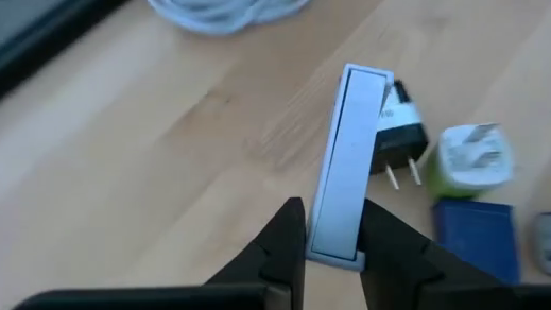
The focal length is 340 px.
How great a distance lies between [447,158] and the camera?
15.3 centimetres

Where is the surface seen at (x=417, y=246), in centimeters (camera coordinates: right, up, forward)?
(3.0, -1.9, 7.0)

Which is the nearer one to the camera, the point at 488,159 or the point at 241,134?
the point at 488,159

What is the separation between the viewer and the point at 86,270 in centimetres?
19.1

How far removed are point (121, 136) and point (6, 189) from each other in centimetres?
7.5

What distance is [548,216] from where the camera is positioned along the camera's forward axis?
0.495 feet

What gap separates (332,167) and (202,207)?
11.7 cm

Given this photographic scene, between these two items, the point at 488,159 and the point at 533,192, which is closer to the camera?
the point at 488,159

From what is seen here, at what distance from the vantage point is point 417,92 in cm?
20.7

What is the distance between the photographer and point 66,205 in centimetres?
20.9

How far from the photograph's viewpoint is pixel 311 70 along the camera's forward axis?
8.80 inches

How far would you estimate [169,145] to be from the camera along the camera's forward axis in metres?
0.21

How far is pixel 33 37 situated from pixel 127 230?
161 millimetres

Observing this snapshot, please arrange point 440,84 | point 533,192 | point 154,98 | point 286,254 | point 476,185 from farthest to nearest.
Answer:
point 154,98 > point 440,84 > point 533,192 > point 476,185 > point 286,254

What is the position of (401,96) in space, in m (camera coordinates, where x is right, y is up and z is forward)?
(0.065, 0.030, 0.173)

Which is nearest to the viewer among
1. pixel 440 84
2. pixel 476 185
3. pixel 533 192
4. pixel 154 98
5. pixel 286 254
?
pixel 286 254

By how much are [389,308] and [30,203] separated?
0.22m

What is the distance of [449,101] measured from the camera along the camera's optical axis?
201 mm

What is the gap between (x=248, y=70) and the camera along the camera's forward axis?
0.754 ft

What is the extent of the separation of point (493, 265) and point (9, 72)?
315 mm

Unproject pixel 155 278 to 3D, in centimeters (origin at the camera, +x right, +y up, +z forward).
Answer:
(-6.3, -6.5, 18.4)

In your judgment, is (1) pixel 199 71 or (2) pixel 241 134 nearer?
(2) pixel 241 134

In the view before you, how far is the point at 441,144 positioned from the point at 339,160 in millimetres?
85
